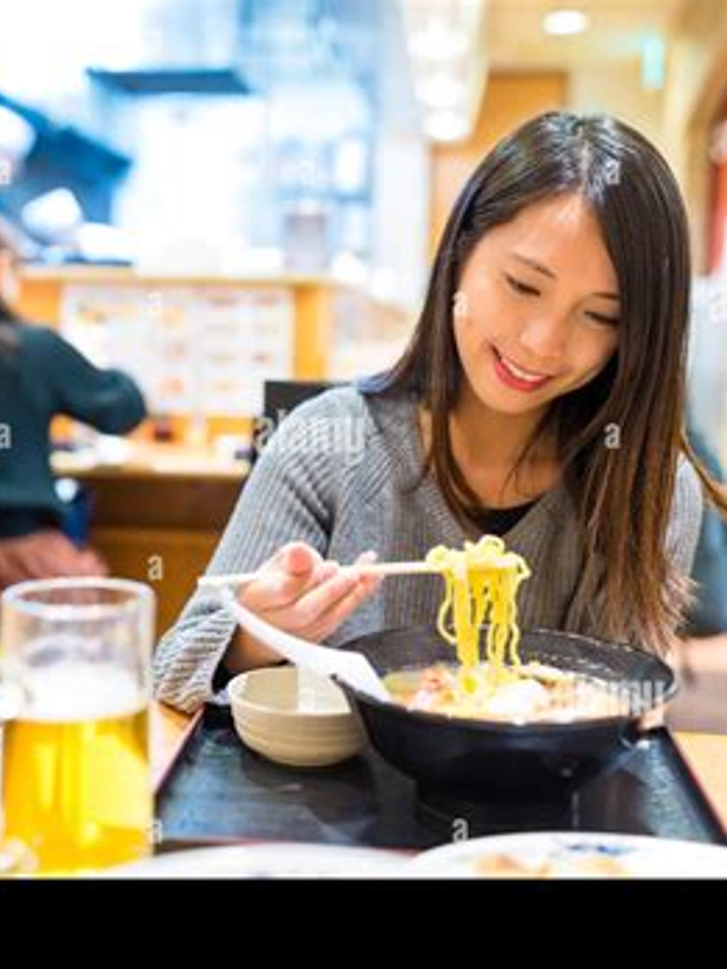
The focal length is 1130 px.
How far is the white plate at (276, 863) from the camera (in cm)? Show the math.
Endpoints: (104, 870), (412, 870)
Actual span ≈ 14.9 cm
Span in the image = 412 - 104 = 308 px
Distance from the camera = focal length * actual span / span in the image = 1130 * 14.9 / 308 = 54.7 cm
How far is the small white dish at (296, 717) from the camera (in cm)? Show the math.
Endpoints: (231, 717), (358, 717)
Actual span ≈ 8.0 cm
Span in the image = 358 - 231 = 127 px
Distance from the camera = focal length * actual span / span in the image = 1130 * 8.0 / 127 = 71.2 cm
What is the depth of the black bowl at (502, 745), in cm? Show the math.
Endpoints: (345, 690), (670, 696)
Actual span ≈ 17.3 cm
Span in the image = sqrt((670 - 345)^2 + (696 - 690)^2) = 325 px
Distance from the camera = focal length * actual span / span in the image = 1130 * 17.3 / 325 = 60.2 cm
